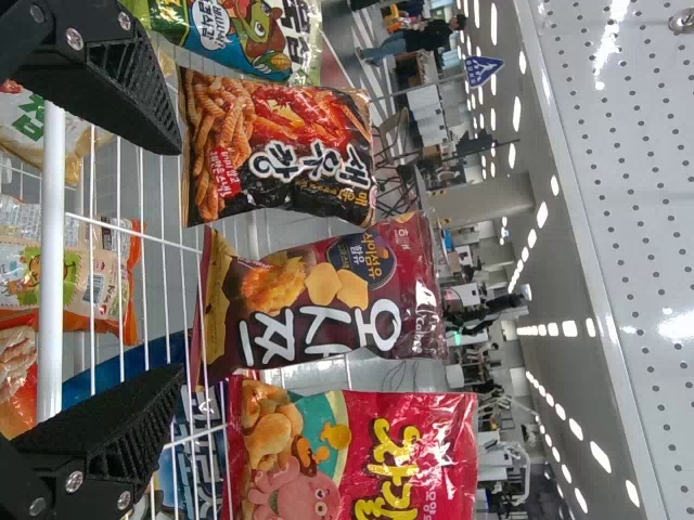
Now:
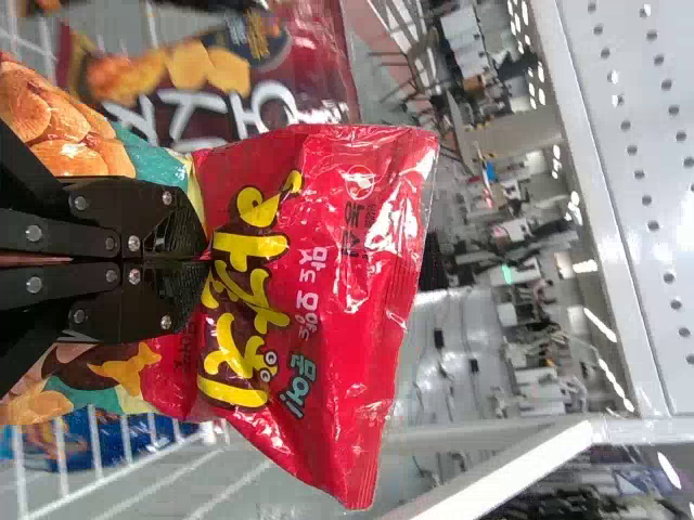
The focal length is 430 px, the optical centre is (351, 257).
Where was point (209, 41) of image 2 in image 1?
[338, 262]
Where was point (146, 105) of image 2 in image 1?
[289, 317]
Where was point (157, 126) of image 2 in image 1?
[295, 332]
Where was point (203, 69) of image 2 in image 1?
[334, 288]
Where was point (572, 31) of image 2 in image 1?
[611, 294]
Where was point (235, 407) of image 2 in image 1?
out of view
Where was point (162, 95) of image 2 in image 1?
[300, 307]
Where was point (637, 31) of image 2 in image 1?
[656, 305]
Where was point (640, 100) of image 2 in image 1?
[660, 353]
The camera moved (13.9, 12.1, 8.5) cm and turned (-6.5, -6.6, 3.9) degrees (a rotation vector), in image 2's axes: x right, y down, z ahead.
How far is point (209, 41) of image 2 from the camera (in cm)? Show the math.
Match in image 1: (338, 262)
Lens distortion: small
With the camera's turn undone = (338, 262) rotated by (6.5, 6.6, -3.9) degrees = (386, 212)
Shift in x = 386 - 209 = 177 px
Pixels from centre = 386 - 351 = 35 px
Depth = (focal length · move right - pixels from centre · move ahead) / shift = (430 · 13.9 - 35 · 8.5) / 177 = (5977 - 297.5) / 177 = 5679.5 / 177 = 32.1 cm
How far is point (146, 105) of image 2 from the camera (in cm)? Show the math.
Match in image 1: (289, 317)
Lens distortion: small
With the camera's turn undone = (289, 317) rotated by (6.5, 6.6, -3.9) degrees = (342, 270)
Shift in x = 342 - 146 = 196 px
Pixels from centre = 342 - 351 = -9 px
Depth = (focal length · move right - pixels from centre · move ahead) / shift = (430 · 13.9 - (-9) · 8.5) / 196 = (5977 - (-76.5)) / 196 = 6053.5 / 196 = 30.9 cm
